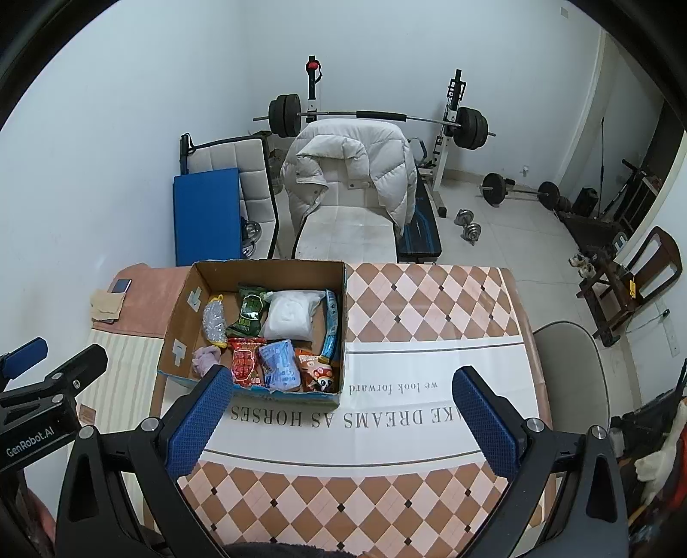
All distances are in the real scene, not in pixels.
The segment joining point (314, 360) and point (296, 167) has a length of 36.0 inches.
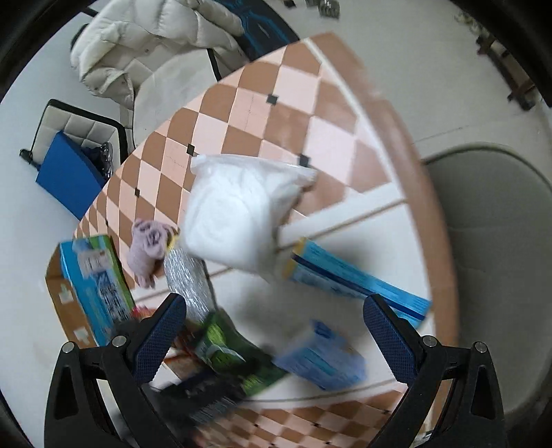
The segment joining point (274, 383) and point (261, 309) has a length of 4.3 inches.
